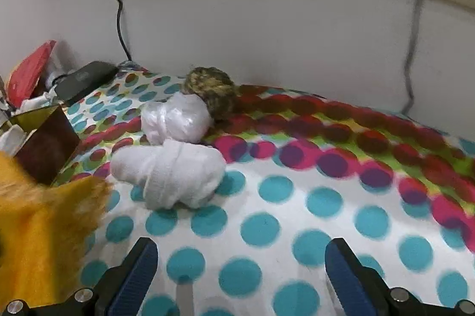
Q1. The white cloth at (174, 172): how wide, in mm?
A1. Around 45 millimetres

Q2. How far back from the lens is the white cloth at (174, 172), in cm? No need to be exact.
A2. Around 16 centimetres

